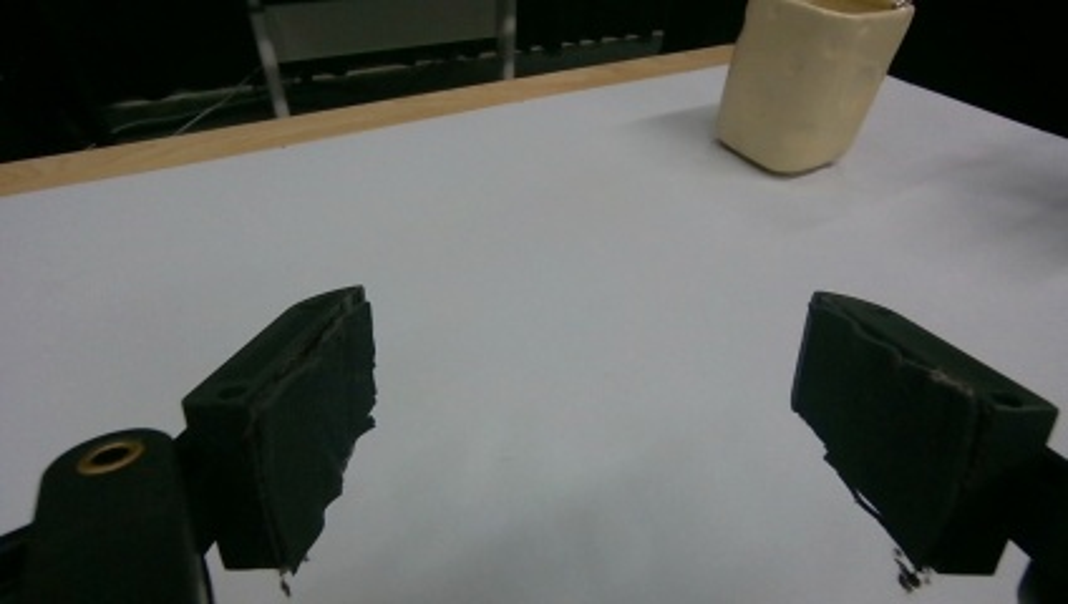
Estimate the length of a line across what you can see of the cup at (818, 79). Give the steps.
Physical span ≈ 10.0 cm
Edge pixels: (734, 53), (874, 97)
Span in the image = √((874 − 734)² + (97 − 53)²) = 147 px
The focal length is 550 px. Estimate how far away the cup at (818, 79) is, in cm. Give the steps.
Distance = focal length × physical span ÷ span in the image = 550 × 10.0 ÷ 147 = 37.4 cm
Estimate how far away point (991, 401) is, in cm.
6.2
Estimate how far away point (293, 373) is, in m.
0.07
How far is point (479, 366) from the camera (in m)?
0.25
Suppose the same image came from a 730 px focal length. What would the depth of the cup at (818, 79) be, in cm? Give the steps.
Distance = focal length × physical span ÷ span in the image = 730 × 10.0 ÷ 147 = 49.7 cm
